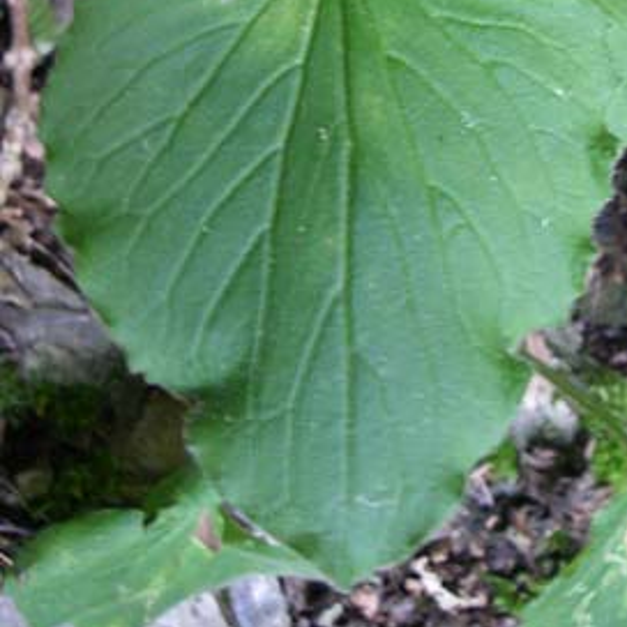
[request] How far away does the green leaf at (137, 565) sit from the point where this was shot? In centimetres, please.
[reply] I'd estimate 56.2 cm.
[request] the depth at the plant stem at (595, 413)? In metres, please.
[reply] Approximately 0.596 m.
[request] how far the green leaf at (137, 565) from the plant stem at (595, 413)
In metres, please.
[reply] Looks like 0.146 m.
